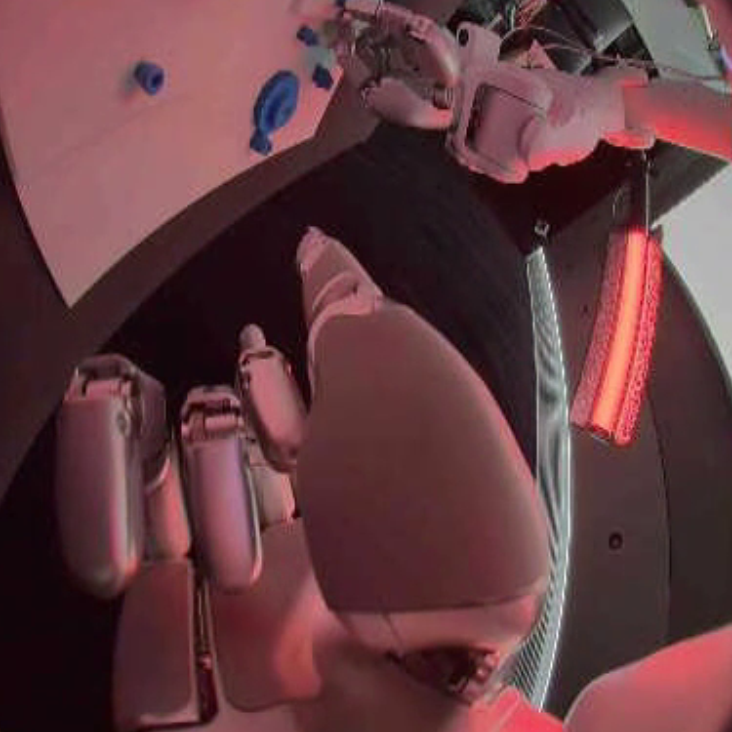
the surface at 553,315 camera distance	186 cm
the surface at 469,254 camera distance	159 cm
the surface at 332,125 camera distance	41 cm
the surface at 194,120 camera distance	14 cm
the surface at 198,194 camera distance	21 cm
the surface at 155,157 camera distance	13 cm
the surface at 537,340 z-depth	185 cm
